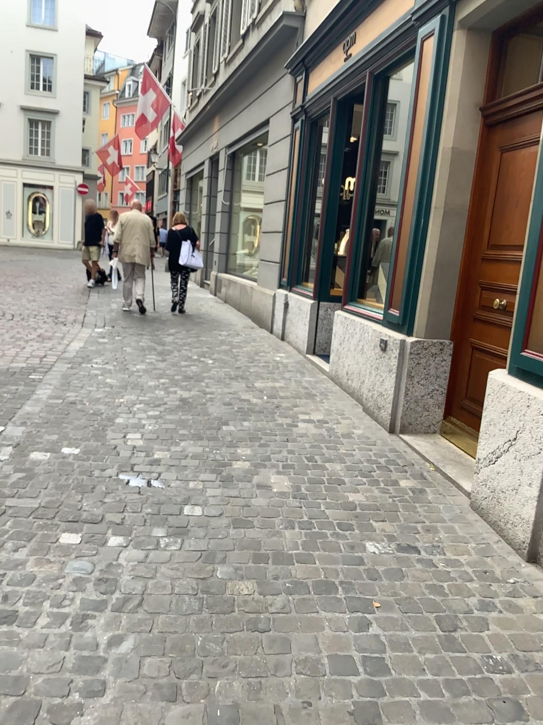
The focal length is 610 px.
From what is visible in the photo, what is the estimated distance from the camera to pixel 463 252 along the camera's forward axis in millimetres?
4038

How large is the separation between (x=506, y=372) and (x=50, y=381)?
3420 millimetres

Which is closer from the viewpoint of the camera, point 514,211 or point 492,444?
point 492,444

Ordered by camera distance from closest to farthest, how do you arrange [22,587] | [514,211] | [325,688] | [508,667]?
[325,688]
[508,667]
[22,587]
[514,211]

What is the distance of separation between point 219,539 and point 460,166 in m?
2.80

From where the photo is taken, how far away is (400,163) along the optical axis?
14.4ft

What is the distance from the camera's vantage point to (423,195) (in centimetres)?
410

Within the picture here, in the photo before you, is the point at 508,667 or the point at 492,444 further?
the point at 492,444

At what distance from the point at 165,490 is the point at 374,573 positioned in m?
1.15

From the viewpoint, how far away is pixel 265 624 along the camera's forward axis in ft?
6.90

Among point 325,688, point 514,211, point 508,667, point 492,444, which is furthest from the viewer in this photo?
point 514,211

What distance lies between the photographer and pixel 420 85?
410 centimetres

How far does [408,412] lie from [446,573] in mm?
1815

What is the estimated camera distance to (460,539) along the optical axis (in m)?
2.81

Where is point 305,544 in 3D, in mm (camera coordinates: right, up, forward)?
(148, -789, 2665)

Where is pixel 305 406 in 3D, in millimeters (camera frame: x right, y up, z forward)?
(262, -341, 4699)

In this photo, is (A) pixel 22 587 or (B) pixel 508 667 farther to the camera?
(A) pixel 22 587

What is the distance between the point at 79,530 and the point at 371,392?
2662 mm

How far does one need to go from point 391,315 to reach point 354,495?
5.37ft

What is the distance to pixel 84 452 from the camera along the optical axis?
3460 millimetres

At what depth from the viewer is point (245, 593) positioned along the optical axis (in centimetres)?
227

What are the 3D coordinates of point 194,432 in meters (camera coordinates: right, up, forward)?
(-0.50, -0.45, 3.95)

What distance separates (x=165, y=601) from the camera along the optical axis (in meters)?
2.19
